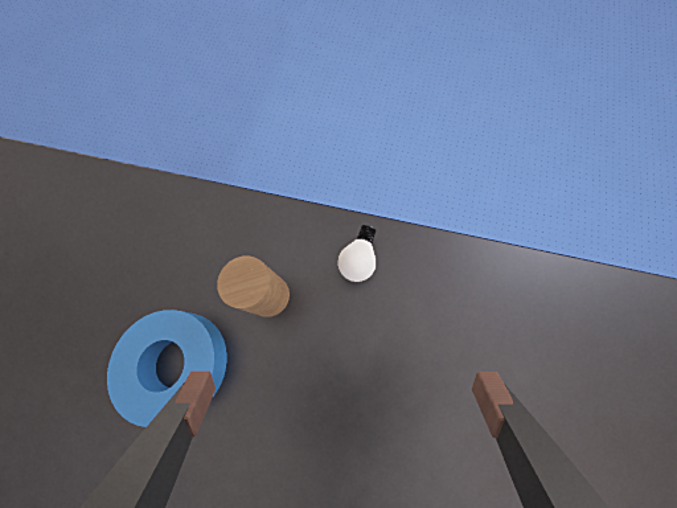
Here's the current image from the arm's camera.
L/R offset to the roll of tape at (143,353) from the tips?
Options: 13.2 cm to the left | 13.2 cm to the right
13.2 cm to the left
Give the lateral move that would center the gripper on point (83,472).
Options: 16.9 cm to the right | 16.9 cm to the left
16.9 cm to the left
Please report the left/right offset of the bulb at (358,255) from the gripper. Report lengths in centimeters.
1.1 cm to the right
sideways and vertical correction to aim the gripper at point (593,397)?
Options: 15.9 cm to the right; 7.5 cm down | 15.9 cm to the left; 7.5 cm up | 15.9 cm to the right; 7.5 cm up | 15.9 cm to the left; 7.5 cm down
15.9 cm to the right; 7.5 cm down
In this image, is the cylinder at (253,287) less than 4.9 cm from the tips of the fingers?
Options: No | Yes
No
For alignment with point (474,334), what lateral step should the arm take?
Options: 9.1 cm to the left | 9.1 cm to the right
9.1 cm to the right
